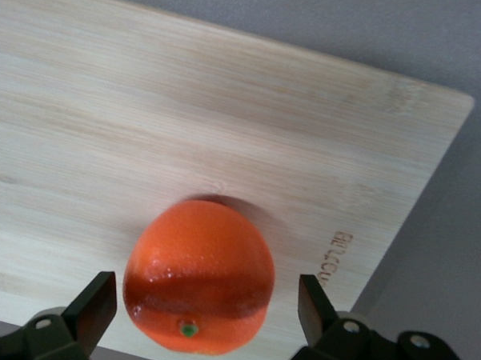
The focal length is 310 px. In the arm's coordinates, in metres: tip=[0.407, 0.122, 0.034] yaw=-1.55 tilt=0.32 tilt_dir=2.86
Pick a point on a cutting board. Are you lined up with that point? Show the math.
Cutting board: at (115, 110)
Where the gripper would land: (207, 291)
Offset right in the picture ≈ -0.047 m
Offset up in the picture ≈ 0.091 m
Picture right, in the arm's axes = (cos(yaw), sin(yaw)) = (cos(-1.55), sin(-1.55)) = (0.021, -1.000)
Picture up, in the arm's axes = (-sin(yaw), cos(yaw)) = (1.000, 0.021)
Move = offset right × picture right + offset up × picture up = -0.047 × (0.021, -1.000) + 0.091 × (1.000, 0.021) = (0.090, 0.049) m
New position = tip + move = (0.407, 0.122) + (0.090, 0.049) = (0.497, 0.171) m
Distance to move = √(0.090² + 0.049²) = 0.102 m
Lined up (within 0.02 m)? 0.102 ≥ 0.02, so no
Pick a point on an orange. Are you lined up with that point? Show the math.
Orange: at (198, 278)
Where the gripper would land: (207, 291)
Offset right in the picture ≈ 0.002 m
Offset up in the picture ≈ 0.030 m
Picture right, in the arm's axes = (cos(yaw), sin(yaw)) = (cos(-1.55), sin(-1.55)) = (0.021, -1.000)
Picture up, in the arm's axes = (-sin(yaw), cos(yaw)) = (1.000, 0.021)
Move = offset right × picture right + offset up × picture up = 0.002 × (0.021, -1.000) + 0.030 × (1.000, 0.021) = (0.030, -0.001) m
New position = tip + move = (0.407, 0.122) + (0.030, -0.001) = (0.437, 0.121) m
Distance to move = √(0.030² + (-0.001)²) = 0.030 m
Lined up (within 0.02 m)? 0.030 ≥ 0.02, so no
